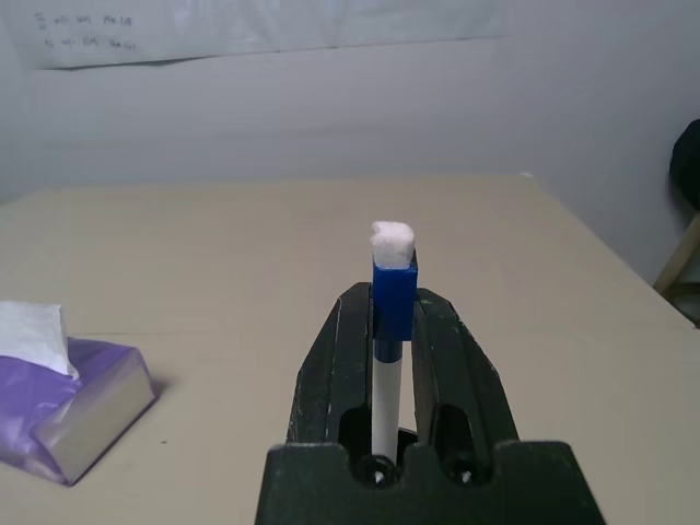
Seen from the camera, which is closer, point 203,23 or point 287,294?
point 287,294

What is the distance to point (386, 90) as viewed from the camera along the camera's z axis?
1231 millimetres

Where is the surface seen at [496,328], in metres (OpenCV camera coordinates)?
(0.164, 0.074, 0.468)

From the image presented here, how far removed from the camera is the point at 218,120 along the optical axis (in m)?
1.287

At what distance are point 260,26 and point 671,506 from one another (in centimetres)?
126.7

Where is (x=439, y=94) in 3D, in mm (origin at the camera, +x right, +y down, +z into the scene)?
(271, -478, 1236)

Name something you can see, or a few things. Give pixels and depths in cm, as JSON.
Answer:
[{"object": "white blue-capped pen", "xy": [392, 318], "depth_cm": 11.7}]

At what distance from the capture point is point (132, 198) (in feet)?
3.194

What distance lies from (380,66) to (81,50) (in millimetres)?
842

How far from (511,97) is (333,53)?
525mm

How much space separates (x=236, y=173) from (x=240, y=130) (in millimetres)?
139

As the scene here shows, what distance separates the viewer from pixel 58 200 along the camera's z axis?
100.2 cm

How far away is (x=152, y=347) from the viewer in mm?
470

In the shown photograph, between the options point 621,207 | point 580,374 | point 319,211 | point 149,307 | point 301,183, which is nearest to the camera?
point 580,374

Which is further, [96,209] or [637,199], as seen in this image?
[637,199]

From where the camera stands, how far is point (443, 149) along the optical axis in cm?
131.8

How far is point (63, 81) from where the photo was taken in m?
1.246

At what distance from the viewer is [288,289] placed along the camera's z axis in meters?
0.568
